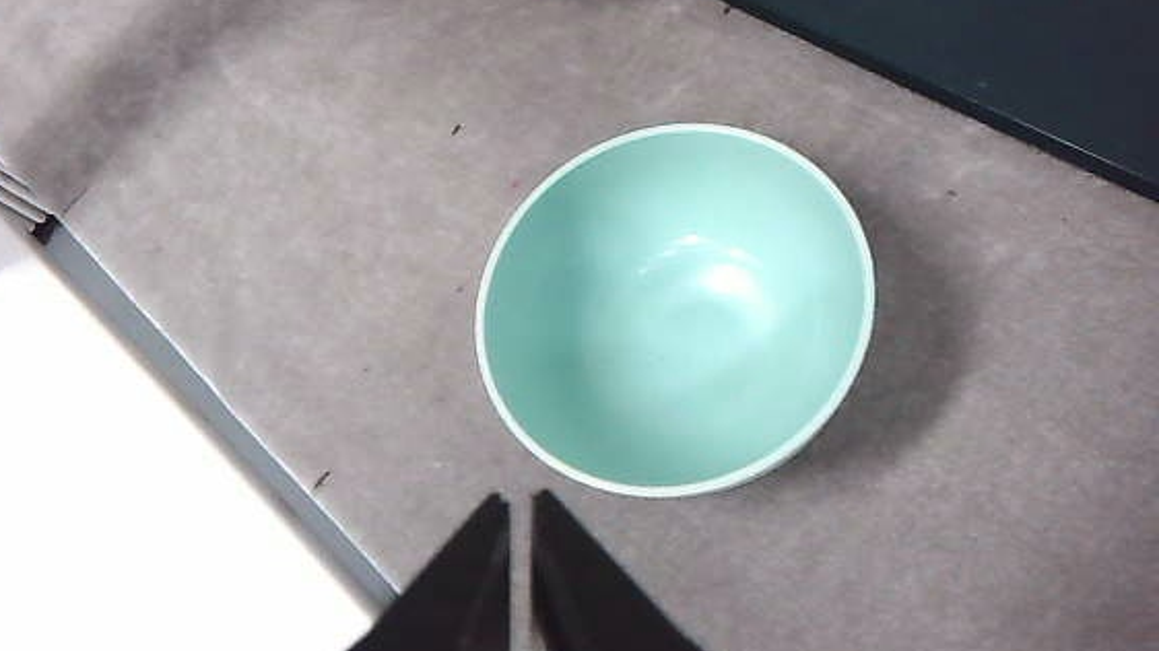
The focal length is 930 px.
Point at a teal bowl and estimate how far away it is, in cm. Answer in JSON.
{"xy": [675, 303], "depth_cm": 32.7}
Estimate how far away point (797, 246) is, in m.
0.294
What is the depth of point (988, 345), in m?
0.293
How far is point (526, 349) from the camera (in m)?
0.302
